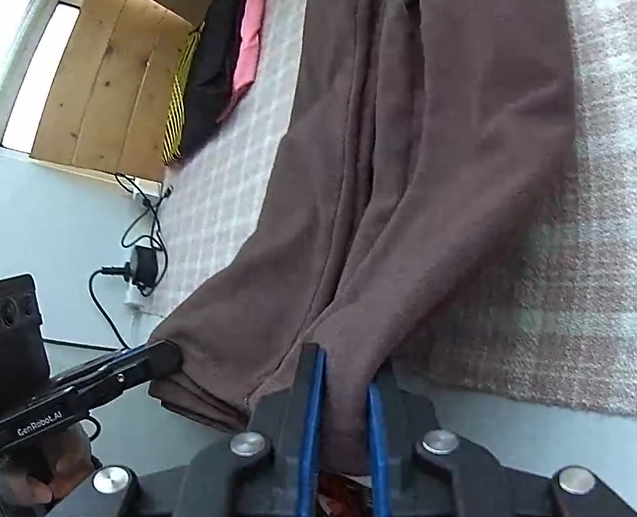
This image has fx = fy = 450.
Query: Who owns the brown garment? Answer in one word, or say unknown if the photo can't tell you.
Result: Unknown
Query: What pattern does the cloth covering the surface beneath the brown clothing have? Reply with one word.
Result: Checked
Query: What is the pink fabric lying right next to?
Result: A dark folded cloth
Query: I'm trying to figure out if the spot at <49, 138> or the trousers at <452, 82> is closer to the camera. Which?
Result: Comparing how far the spot at <49, 138> and the trousers at <452, 82> are from the camera, the nearer is the trousers at <452, 82>.
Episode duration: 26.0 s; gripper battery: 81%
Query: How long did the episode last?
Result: The episode lasted 26.0 seconds.
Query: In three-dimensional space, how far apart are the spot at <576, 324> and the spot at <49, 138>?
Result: distance from the spot at <576, 324> to the spot at <49, 138> is roughly 853 mm
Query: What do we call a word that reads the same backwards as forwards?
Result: It is called a palindrome.
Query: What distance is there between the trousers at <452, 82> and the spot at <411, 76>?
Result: The estimated distance from the spot at <411, 76> to the trousers at <452, 82> is 49 mm.
